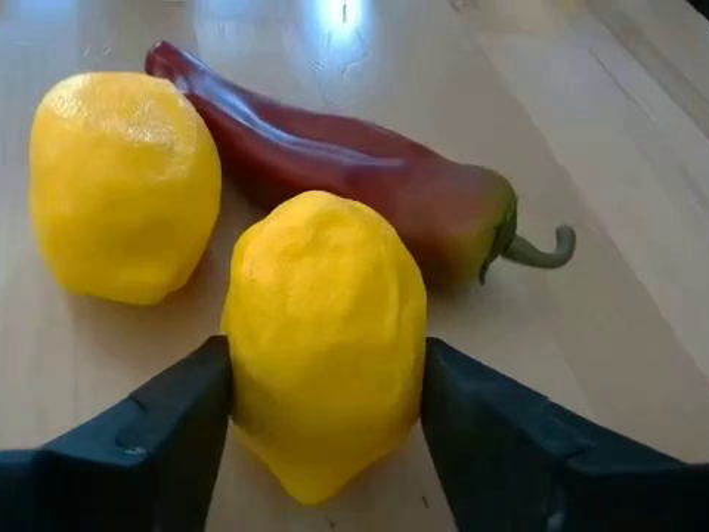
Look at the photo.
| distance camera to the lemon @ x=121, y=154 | 10.5 centimeters. |
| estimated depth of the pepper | 13.6 centimeters. |
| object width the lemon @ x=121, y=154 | 4.3 centimeters. |
